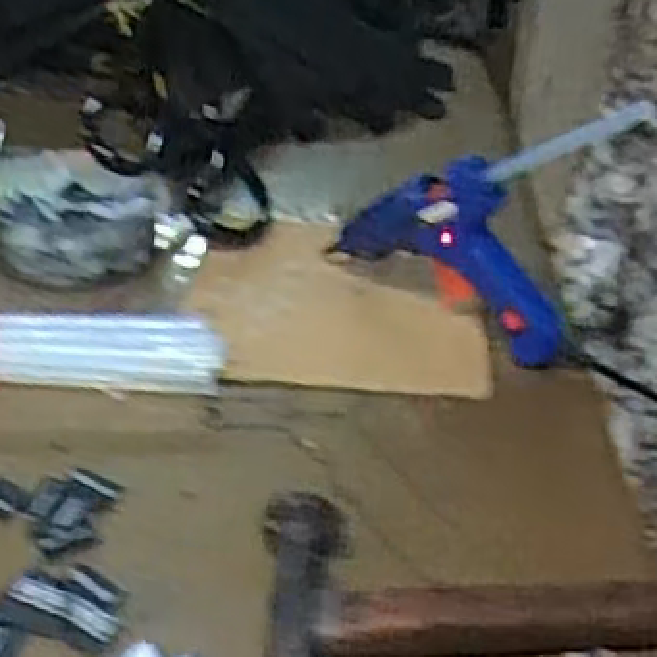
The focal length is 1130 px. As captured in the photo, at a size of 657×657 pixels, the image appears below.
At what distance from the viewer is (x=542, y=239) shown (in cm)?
68.2

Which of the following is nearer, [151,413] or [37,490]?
[37,490]

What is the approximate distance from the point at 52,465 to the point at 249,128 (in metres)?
0.357

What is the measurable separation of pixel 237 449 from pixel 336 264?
0.159m

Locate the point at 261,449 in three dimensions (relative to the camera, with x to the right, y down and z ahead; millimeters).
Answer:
(-31, 55, 513)

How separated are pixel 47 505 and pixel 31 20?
21.09 inches

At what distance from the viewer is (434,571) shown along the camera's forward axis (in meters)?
0.456

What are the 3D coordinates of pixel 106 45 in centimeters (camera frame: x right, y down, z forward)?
(-17.1, -21.9, 86.9)

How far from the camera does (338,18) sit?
2.985 feet

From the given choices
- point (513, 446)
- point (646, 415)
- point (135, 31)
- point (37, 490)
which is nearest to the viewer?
point (37, 490)

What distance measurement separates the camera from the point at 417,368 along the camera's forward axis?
1.860 feet

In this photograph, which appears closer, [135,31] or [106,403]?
[106,403]

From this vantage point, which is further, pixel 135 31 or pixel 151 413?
pixel 135 31

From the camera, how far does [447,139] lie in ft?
2.677

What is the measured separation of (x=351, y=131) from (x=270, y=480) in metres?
0.374

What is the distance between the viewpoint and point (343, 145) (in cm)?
80.6

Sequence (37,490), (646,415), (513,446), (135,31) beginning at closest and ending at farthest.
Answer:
(37,490), (513,446), (646,415), (135,31)

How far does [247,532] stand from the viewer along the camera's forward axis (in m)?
0.471

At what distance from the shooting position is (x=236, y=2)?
2.801ft

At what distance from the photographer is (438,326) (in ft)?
1.968

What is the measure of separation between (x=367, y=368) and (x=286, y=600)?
17.8 centimetres

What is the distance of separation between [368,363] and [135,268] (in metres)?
0.149

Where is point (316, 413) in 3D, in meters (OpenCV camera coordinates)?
(-0.006, 0.040, 0.540)
